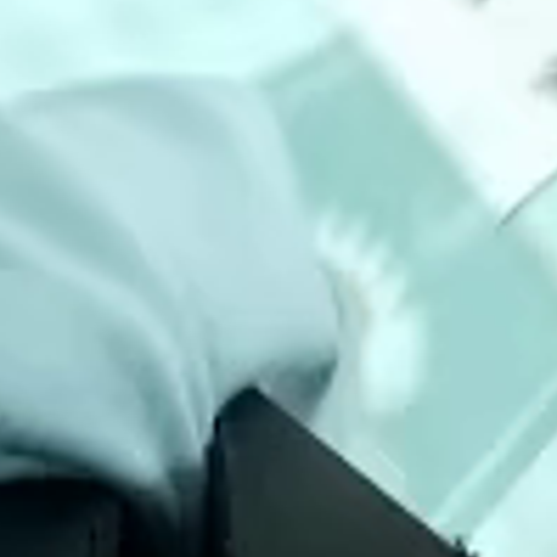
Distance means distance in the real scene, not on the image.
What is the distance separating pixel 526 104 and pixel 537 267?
0.131 metres

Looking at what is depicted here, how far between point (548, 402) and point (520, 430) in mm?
39

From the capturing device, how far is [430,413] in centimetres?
69.7

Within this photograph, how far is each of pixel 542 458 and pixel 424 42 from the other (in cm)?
27.5

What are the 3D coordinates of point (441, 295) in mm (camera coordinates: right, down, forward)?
(88, 9, 745)

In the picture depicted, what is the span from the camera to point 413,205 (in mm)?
764

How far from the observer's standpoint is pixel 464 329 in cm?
74.5

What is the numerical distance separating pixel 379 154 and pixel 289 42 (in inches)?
3.20

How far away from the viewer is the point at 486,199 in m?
0.815

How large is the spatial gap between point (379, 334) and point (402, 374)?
0.023m

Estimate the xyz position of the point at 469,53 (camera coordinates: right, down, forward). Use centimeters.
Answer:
(12.3, -14.6, 87.7)

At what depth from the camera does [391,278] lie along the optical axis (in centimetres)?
72.4

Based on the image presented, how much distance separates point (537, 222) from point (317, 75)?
17.4 cm

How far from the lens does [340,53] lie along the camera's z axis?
786 mm

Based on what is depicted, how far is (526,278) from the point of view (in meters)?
0.803

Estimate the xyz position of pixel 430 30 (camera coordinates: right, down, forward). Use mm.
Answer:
(96, -157, 860)

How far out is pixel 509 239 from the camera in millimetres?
811

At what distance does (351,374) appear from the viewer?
673 mm
